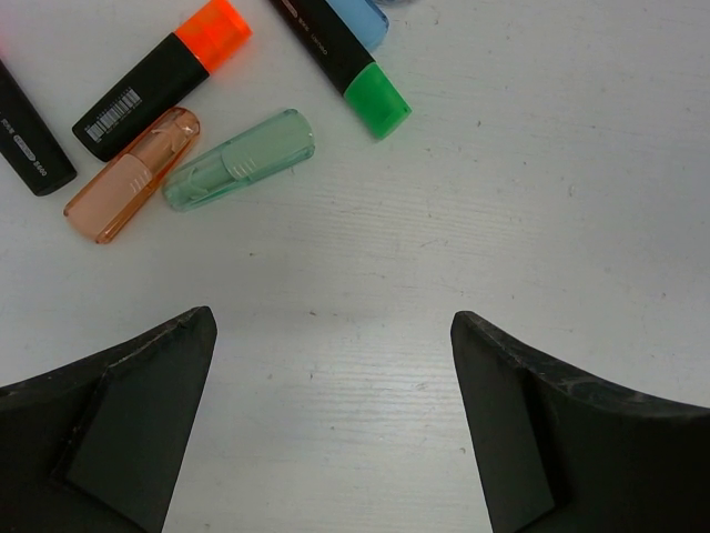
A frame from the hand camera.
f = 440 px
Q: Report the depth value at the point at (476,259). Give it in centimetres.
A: 25.6 centimetres.
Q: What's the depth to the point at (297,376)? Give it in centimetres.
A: 24.8 centimetres.
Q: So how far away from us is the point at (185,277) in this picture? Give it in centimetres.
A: 23.9 centimetres.
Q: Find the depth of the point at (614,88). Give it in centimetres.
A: 26.1 centimetres.
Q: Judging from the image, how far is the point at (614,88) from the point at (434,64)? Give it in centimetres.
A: 11.3 centimetres.
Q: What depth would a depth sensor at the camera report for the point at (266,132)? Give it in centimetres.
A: 22.9 centimetres.
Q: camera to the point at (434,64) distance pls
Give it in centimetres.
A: 24.9 centimetres.
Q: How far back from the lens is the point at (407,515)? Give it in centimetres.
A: 25.7 centimetres.
